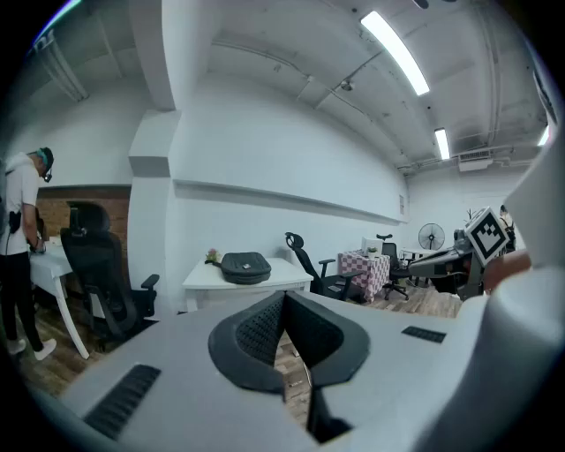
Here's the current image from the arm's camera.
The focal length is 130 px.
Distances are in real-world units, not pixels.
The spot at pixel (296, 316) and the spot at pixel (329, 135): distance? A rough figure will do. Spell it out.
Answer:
Two hundred seventy-four centimetres
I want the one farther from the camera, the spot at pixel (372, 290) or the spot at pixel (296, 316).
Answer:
The spot at pixel (372, 290)
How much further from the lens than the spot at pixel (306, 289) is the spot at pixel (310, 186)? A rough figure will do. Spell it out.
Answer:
Ninety-two centimetres
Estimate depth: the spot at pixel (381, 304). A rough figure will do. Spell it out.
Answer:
One hundred seventy-six centimetres
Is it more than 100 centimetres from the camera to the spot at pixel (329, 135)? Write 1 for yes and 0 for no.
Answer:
1
